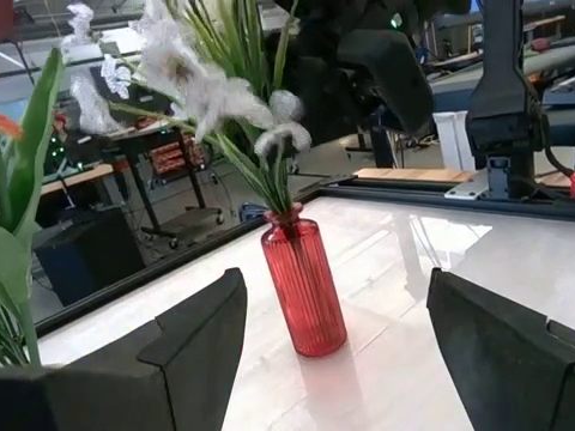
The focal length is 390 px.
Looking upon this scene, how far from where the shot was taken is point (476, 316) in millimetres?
80

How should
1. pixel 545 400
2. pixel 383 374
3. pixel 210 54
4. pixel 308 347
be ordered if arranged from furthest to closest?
pixel 308 347 > pixel 383 374 > pixel 210 54 > pixel 545 400

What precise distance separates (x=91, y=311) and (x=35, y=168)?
452mm

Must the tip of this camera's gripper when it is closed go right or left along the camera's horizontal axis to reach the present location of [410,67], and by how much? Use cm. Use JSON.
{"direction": "right", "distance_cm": 5.0}

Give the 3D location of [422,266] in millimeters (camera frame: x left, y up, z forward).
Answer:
(-154, -58, 437)

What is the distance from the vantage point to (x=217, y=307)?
81 millimetres

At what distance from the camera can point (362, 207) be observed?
2.168 ft

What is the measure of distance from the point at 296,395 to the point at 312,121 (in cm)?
21.3

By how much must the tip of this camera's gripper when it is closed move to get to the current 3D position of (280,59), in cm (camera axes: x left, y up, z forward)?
(1.9, 11.6, 13.0)

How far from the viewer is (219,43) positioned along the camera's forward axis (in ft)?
0.79

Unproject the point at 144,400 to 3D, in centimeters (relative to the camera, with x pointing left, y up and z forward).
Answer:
(1.9, -2.5, 5.3)

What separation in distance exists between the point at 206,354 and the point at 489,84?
19.50 inches

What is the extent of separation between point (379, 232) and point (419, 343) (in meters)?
0.24

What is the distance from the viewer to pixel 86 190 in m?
2.85

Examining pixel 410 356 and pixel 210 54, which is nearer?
pixel 210 54

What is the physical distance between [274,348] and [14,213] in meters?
0.26

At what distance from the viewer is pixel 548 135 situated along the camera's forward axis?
1.508ft

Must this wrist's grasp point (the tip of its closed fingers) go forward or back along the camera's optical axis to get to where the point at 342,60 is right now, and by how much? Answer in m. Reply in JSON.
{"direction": "forward", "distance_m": 0.113}

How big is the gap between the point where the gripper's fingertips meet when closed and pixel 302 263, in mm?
214

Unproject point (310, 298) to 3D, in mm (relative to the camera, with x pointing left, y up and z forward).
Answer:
(-20, -71, 330)

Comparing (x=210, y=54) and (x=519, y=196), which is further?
(x=519, y=196)

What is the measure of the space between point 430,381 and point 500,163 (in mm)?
324

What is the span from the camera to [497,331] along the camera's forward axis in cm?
7.2

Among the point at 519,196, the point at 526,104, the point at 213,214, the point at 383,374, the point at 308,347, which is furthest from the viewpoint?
the point at 213,214

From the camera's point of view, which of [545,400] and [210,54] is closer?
[545,400]

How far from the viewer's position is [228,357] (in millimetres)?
89

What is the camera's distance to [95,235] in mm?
2412
